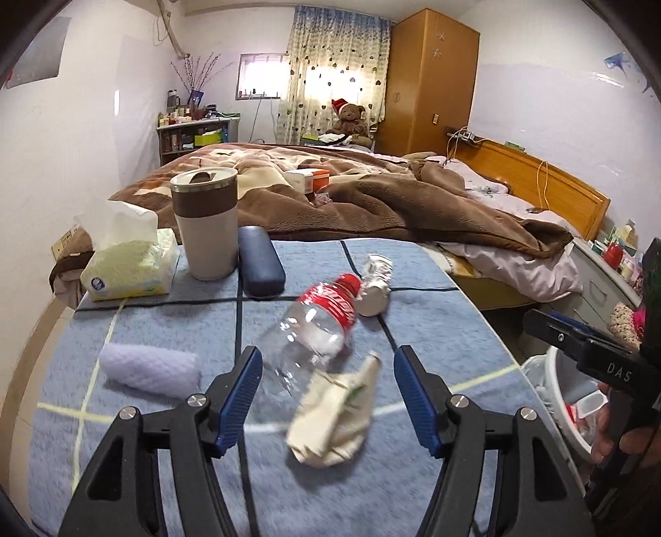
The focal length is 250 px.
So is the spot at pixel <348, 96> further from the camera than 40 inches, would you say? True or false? True.
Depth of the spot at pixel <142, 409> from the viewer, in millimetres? 160 millimetres.
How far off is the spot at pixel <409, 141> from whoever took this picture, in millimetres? 1739 millimetres.
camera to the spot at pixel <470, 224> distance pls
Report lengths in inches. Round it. 25 inches.
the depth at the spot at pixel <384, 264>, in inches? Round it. 12 inches.
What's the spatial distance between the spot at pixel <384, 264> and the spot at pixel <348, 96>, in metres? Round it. 2.54 metres.
